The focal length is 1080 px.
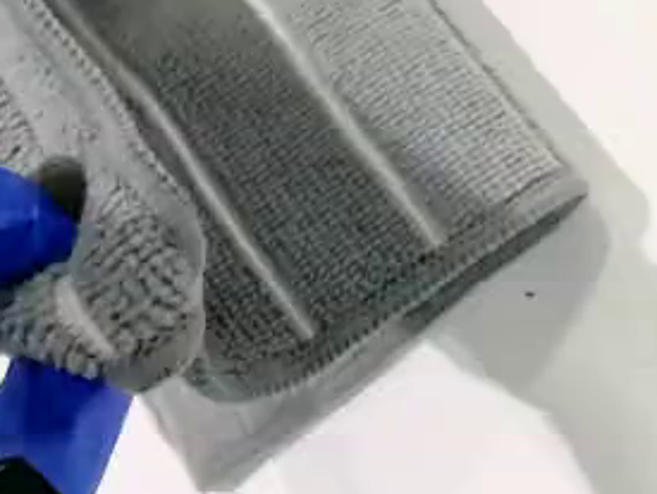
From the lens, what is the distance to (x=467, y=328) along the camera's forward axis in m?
0.22

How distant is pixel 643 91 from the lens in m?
0.19

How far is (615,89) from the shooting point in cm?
19.3

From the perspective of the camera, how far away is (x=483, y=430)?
223 mm

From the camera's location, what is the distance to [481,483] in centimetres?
22.7

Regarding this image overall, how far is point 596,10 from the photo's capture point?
0.628ft

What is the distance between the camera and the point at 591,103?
0.20 metres

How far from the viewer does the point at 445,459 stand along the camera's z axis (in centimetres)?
23.0

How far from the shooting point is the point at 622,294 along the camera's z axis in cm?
20.1
